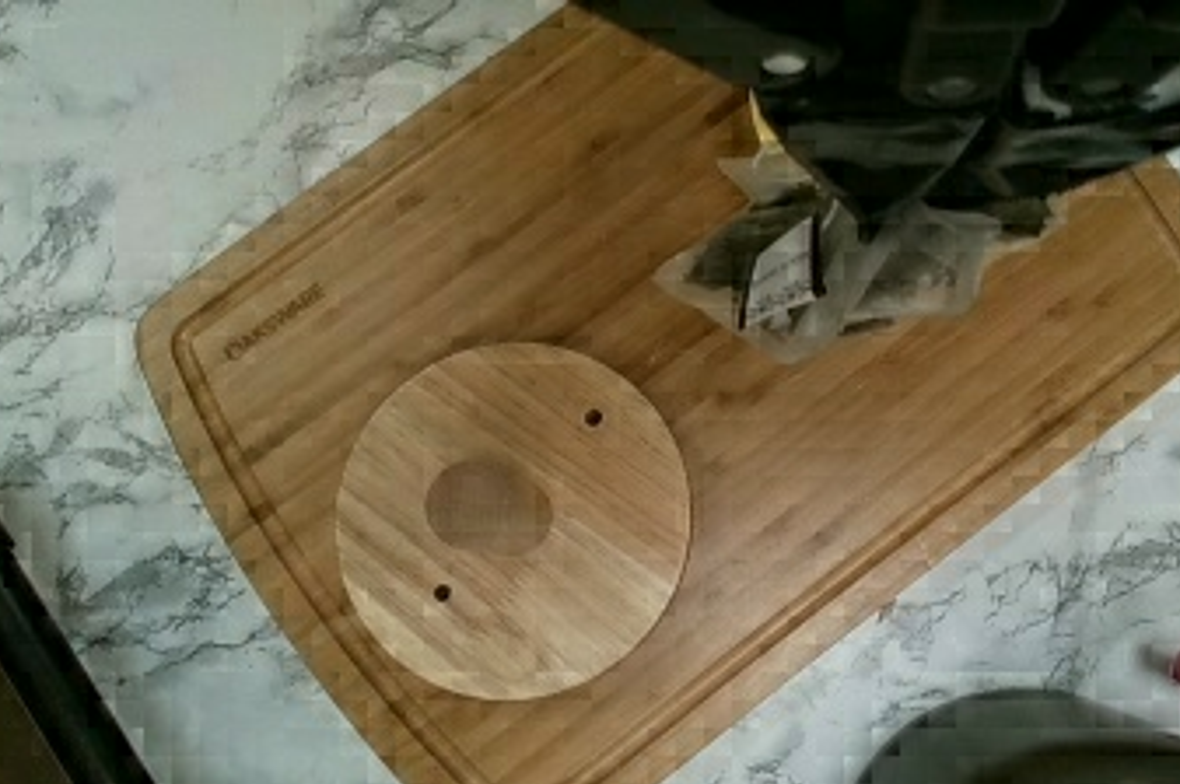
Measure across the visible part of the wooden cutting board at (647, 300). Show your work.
Real span ≈ 29.5 cm
Edges: (472, 78), (883, 600)
Span in the image = √((883 − 472)² + (600 − 78)²) = 664 px
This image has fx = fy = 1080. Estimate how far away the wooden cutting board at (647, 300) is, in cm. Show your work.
Depth = focal length × real span ÷ span in the image = 1080 × 29.5 ÷ 664 = 48.0 cm
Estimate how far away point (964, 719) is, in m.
0.42
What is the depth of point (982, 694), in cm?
45.4
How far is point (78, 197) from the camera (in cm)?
50.8
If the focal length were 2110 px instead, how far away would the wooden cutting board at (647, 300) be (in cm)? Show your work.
Depth = focal length × real span ÷ span in the image = 2110 × 29.5 ÷ 664 = 93.7 cm
